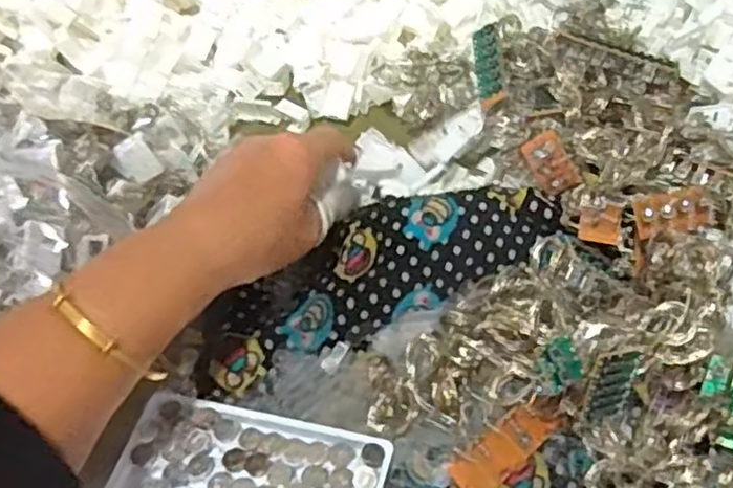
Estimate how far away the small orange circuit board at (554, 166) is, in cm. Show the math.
Endpoints: (532, 137), (566, 191)
True span ≈ 3.7 cm
Span in pixels = √((566 - 532)² + (191 - 137)²) = 64 px
Focal length ≈ 720 px
Depth = focal length × true span / span in pixels = 720 × 3.7 / 64 = 41.6 cm
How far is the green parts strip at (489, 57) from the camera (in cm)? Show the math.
Endpoints: (484, 26), (490, 98)
True span ≈ 5.0 cm
Span in pixels = √((490 - 484)² + (98 - 26)²) = 72 px
Depth = focal length × true span / span in pixels = 720 × 5.0 / 72 = 50.0 cm
